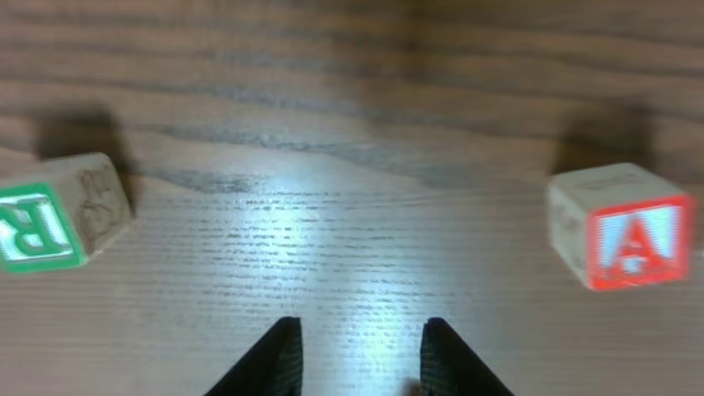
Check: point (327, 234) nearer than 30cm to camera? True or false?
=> true
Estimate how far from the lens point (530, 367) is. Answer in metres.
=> 0.184m
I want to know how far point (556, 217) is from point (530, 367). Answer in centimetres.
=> 7.7cm
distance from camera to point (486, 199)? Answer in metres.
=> 0.154m
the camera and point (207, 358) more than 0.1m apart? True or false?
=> true
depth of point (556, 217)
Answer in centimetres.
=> 15.0cm
